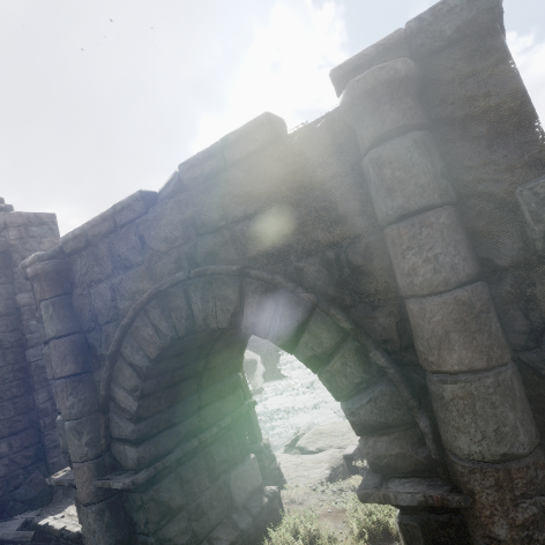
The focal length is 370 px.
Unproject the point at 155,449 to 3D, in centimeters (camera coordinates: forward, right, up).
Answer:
(560, -176, -266)

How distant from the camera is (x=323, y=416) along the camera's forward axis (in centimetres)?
1993

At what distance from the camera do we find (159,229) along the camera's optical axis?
15.7ft

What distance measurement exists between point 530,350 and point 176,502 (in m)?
5.45

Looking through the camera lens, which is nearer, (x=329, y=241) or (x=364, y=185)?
(x=364, y=185)

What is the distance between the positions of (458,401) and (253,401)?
5.38 meters

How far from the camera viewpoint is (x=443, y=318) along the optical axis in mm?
2809

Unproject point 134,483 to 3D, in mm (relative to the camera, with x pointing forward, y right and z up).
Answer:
(5112, -1895, -2888)

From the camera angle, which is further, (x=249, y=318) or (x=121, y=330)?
(x=121, y=330)

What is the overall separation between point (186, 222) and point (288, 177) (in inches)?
58.5

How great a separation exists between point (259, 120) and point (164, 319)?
8.99ft

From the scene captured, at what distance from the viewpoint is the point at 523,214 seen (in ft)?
8.96

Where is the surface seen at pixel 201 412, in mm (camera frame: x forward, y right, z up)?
(6505, -1245, -2452)

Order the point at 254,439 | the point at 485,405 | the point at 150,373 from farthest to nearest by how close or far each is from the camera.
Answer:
the point at 254,439 > the point at 150,373 > the point at 485,405

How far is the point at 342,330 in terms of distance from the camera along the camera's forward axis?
11.7 feet

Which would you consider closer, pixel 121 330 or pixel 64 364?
pixel 121 330

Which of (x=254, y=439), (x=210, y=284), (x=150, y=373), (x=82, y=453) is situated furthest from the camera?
(x=254, y=439)

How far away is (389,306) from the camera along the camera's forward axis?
334 centimetres

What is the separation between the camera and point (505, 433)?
2.67 metres

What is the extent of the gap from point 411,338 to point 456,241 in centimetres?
94

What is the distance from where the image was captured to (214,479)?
6517 mm

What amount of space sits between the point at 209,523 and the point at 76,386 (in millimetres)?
3154

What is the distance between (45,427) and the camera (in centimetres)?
933
